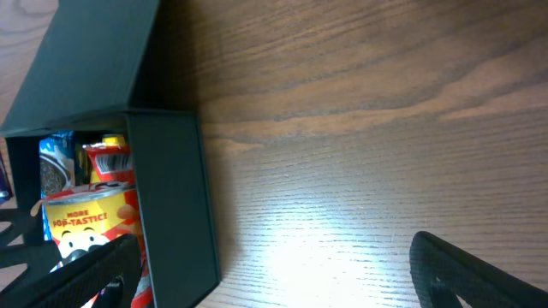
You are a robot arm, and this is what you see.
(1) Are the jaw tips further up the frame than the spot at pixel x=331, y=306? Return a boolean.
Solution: True.
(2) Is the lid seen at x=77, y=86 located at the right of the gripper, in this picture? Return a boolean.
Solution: False
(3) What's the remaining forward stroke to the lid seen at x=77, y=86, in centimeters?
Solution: Close to 18.0 centimeters.
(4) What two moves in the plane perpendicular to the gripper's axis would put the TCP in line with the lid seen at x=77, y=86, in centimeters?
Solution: Move 17.8 centimeters left and 2.2 centimeters up.
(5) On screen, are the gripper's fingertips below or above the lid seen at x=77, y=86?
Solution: In the image, the gripper's fingertips are below the lid seen at x=77, y=86.
